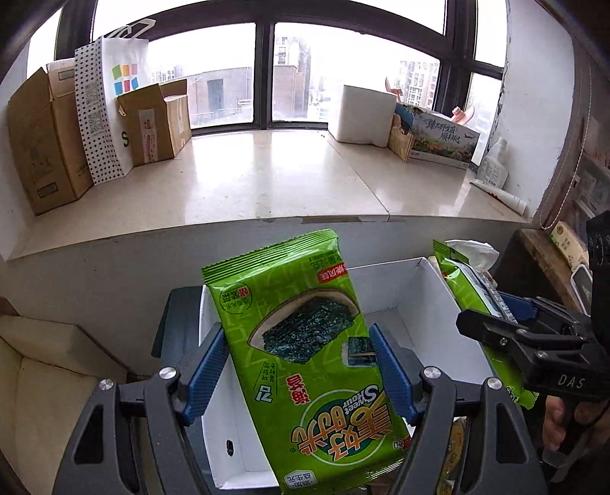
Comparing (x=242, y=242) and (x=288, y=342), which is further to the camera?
(x=242, y=242)

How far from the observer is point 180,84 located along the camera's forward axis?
1.654 feet

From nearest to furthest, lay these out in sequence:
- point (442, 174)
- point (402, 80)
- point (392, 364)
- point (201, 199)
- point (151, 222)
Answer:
1. point (392, 364)
2. point (151, 222)
3. point (201, 199)
4. point (442, 174)
5. point (402, 80)

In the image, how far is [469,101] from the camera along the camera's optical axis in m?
0.569

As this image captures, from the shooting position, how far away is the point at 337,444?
8.5 cm

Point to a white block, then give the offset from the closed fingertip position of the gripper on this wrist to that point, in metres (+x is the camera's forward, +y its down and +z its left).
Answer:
(366, 114), offset (0.412, -0.454, -0.185)

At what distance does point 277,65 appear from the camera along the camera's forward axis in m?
0.558

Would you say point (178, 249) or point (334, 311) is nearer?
point (334, 311)

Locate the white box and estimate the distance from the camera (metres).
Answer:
(412, 301), 0.325 metres

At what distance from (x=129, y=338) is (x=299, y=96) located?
912 millimetres

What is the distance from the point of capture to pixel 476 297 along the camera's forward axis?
0.132m

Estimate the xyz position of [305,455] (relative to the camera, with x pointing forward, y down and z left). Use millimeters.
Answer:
(83, 90, -2)

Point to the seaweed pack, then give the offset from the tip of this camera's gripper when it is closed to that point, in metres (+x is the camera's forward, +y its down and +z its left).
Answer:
(305, 362), offset (-0.030, 0.010, -0.002)

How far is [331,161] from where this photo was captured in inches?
19.39

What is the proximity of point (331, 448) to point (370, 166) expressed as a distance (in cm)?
53.2

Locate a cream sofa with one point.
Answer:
[38, 388]

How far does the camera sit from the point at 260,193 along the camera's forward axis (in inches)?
14.41

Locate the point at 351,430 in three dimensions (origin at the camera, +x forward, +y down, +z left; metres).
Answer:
(0.087, 0.077, -0.024)

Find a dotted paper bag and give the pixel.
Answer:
(111,103)

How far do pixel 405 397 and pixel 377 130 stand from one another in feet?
2.301

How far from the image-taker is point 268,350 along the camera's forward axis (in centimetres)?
10.1

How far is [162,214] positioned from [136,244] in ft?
0.207

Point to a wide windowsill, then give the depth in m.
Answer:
[286,183], 0.397 m
